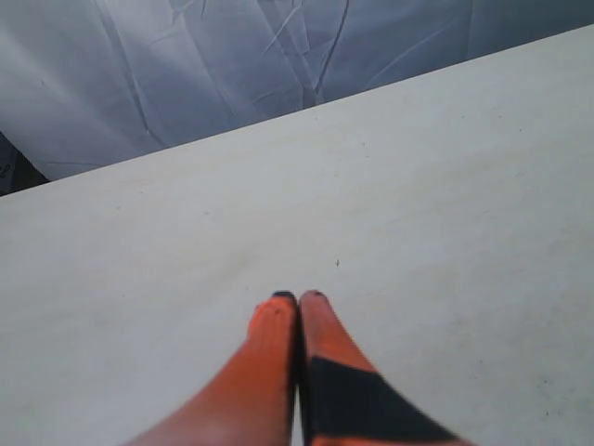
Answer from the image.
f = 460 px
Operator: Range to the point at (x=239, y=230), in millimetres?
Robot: It's roughly 513 millimetres from the lens.
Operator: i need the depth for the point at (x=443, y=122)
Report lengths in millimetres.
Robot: I'd estimate 556 millimetres.
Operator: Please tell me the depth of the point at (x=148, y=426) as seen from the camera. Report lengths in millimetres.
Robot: Roughly 403 millimetres.
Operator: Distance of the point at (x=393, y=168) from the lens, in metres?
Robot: Looks like 0.527 metres.
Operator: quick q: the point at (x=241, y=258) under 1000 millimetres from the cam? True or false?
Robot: True.
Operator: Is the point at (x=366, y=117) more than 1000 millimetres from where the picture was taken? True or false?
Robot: False.
